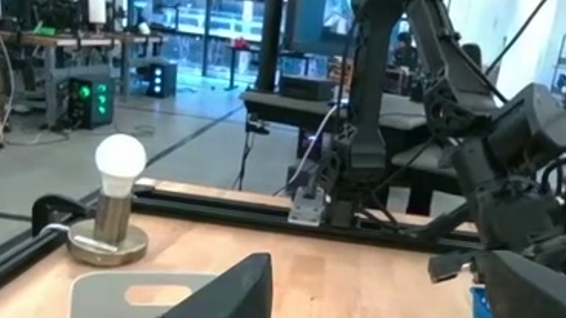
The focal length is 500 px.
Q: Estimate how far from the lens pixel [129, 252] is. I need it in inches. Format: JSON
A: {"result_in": 25.2}
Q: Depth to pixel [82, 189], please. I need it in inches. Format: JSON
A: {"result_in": 134.6}
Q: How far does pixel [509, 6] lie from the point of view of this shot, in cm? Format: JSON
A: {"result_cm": 501.2}
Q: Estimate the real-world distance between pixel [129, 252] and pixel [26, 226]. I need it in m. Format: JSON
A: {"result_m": 2.455}
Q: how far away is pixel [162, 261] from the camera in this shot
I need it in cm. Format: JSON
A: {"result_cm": 66.1}
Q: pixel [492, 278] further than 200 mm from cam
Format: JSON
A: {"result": false}
